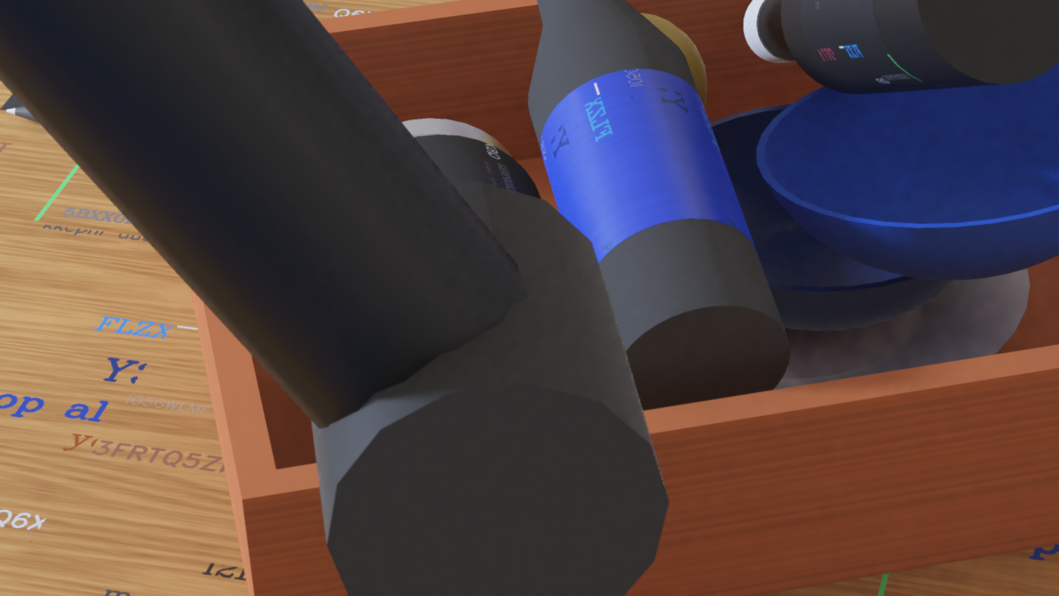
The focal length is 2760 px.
[INFO] sensor-to-spot at (1007, 149) distance: 41 inches
[INFO] larger camera distance the bowl at (923, 176) or the spot at (257, 107): the bowl at (923, 176)
[INFO] the spot at (451, 462) depth from viewpoint: 26 inches
[INFO] nearest pick (the spot at (845, 391), the spot at (22, 12)): the spot at (22, 12)
[INFO] the spot at (577, 271)–the spot at (1007, 149) distance: 15 inches
[INFO] the spot at (577, 271) observed depth: 28 inches
